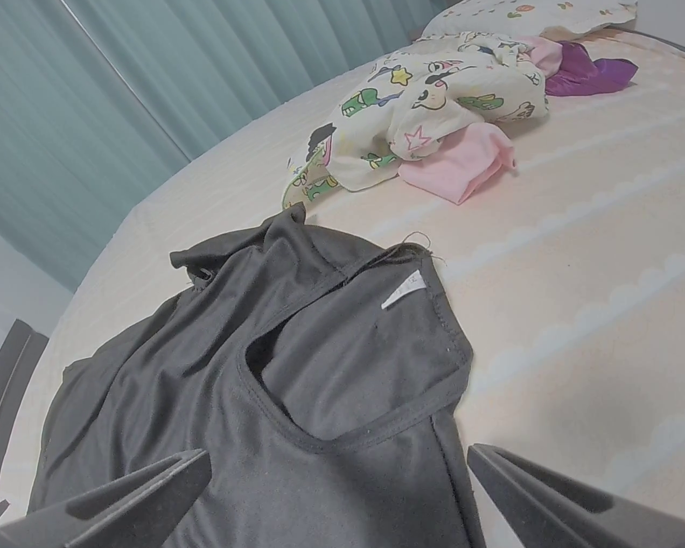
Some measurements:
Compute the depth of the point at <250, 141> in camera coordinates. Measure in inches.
Approximately 30.9 in.
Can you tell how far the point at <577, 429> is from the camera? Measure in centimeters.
About 9.7 cm.
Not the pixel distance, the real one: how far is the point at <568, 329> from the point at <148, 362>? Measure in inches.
Best guess: 14.4 in.
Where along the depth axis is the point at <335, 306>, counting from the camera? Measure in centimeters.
I'd say 19.9 cm.
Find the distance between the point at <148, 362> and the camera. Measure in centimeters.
Maybe 25.3 cm.
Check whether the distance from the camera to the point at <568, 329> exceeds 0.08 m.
yes
